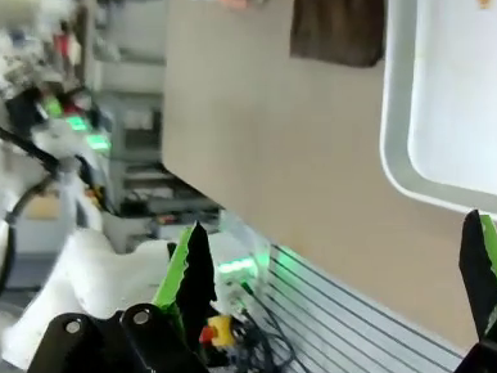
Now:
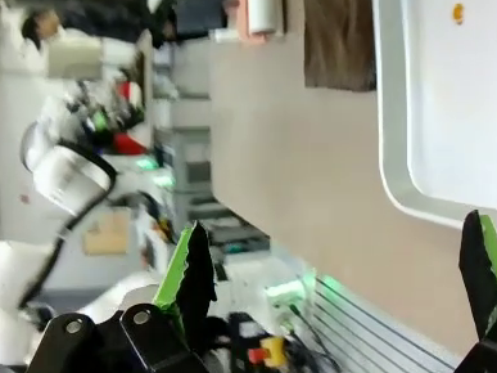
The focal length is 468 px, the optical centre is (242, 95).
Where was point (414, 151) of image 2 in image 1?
[415, 132]
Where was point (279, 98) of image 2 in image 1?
[252, 66]
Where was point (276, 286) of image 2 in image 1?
[228, 263]
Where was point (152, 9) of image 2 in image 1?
out of view
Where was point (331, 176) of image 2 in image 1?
[311, 152]
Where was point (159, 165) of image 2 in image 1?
[94, 128]
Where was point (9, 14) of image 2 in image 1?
out of view
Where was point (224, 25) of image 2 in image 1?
out of view
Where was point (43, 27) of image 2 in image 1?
out of view
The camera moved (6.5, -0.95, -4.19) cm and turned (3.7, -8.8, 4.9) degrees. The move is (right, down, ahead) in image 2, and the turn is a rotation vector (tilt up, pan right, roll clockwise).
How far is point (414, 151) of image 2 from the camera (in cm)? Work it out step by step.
Match in image 1: (415, 132)
Lens distortion: too large to triangulate
Depth: about 43.9 cm
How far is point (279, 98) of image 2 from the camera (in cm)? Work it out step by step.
Match in image 1: (252, 66)
Lens distortion: small
With the camera's turn undone = (252, 66) rotated by (-3.7, 8.8, -4.9) degrees = (323, 92)
Disparity in x = 323 - 279 = 44 px
Pixels from centre = 323 - 242 = 81 px
Depth = (focal length * move right - pixels from centre * move ahead) / disparity = (468 * 6.5 - 81 * (-4.19)) / 44 = (3042 - (-339.39)) / 44 = 3381.39 / 44 = 76.8 cm
